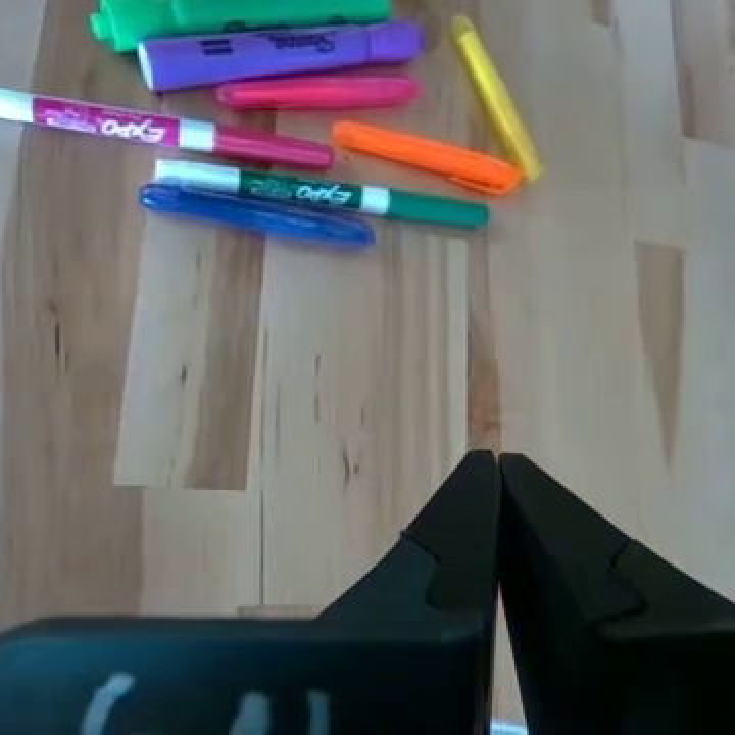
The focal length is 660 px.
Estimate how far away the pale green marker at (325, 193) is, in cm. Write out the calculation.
True size ≈ 13.7 cm
Edges: (155, 168), (488, 217)
Size in the image = √((488 - 155)² + (217 - 168)²) = 337 px
Distance = focal length × true size / size in the image = 660 × 13.7 / 337 = 26.8 cm
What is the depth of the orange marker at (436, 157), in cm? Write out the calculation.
True size ≈ 8.5 cm
Edges: (336, 125), (517, 184)
Size in the image = √((517 - 336)² + (184 - 125)²) = 190 px
Distance = focal length × true size / size in the image = 660 × 8.5 / 190 = 29.5 cm
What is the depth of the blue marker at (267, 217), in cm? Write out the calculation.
True size ≈ 8.8 cm
Edges: (142, 194), (375, 238)
Size in the image = √((375 - 142)² + (238 - 194)²) = 237 px
Distance = focal length × true size / size in the image = 660 × 8.8 / 237 = 24.5 cm
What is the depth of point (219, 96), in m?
0.263
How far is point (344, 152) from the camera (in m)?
0.284
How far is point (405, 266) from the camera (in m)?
0.283
